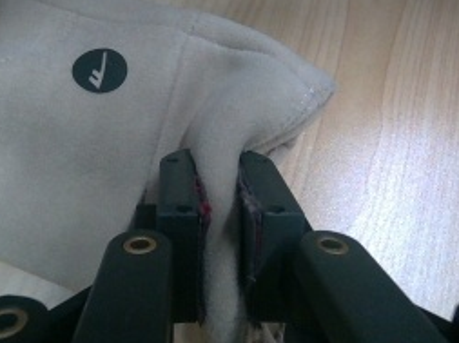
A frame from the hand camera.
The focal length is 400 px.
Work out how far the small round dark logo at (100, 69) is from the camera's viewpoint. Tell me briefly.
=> The small round dark logo at (100, 69) lies at roughly 14.3 centimetres from the camera.
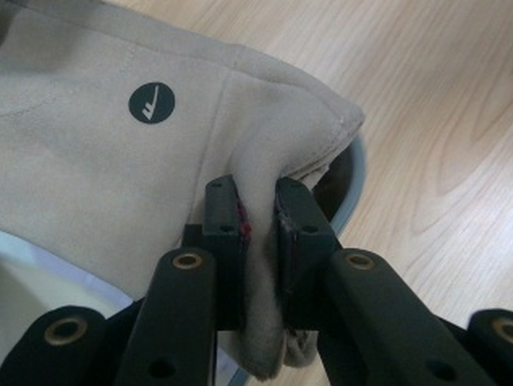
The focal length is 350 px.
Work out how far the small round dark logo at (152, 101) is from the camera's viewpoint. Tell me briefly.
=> The small round dark logo at (152, 101) lies at roughly 13.2 centimetres from the camera.
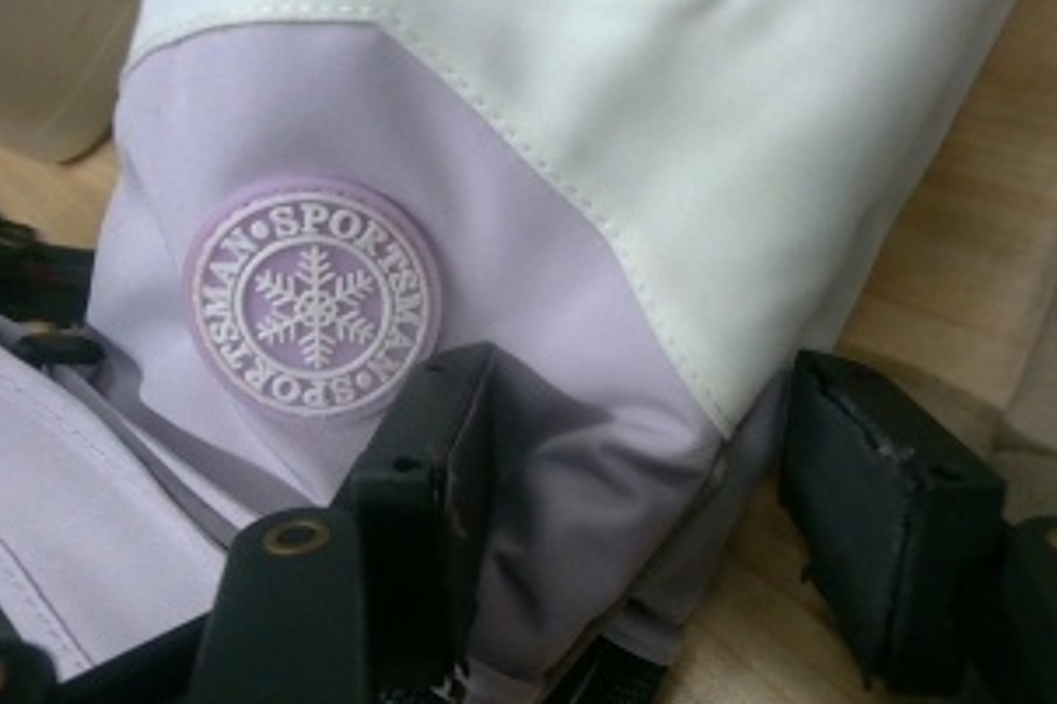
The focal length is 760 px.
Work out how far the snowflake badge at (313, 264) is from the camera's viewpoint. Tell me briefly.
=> The snowflake badge at (313, 264) lies at roughly 9.0 centimetres from the camera.
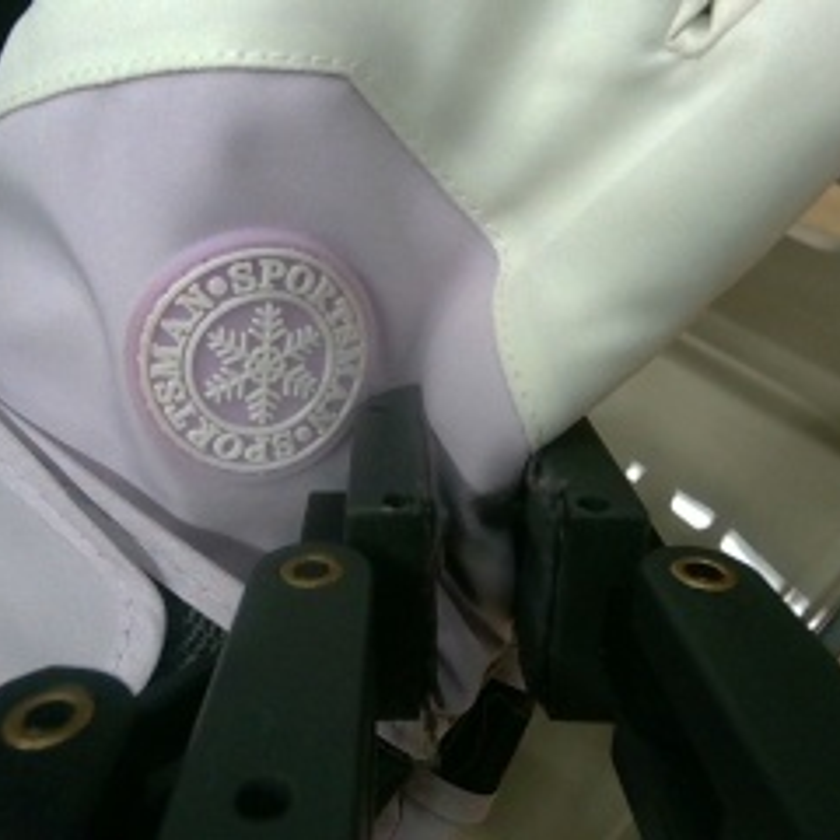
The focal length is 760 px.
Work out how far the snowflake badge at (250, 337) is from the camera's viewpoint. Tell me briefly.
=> The snowflake badge at (250, 337) lies at roughly 8.4 centimetres from the camera.
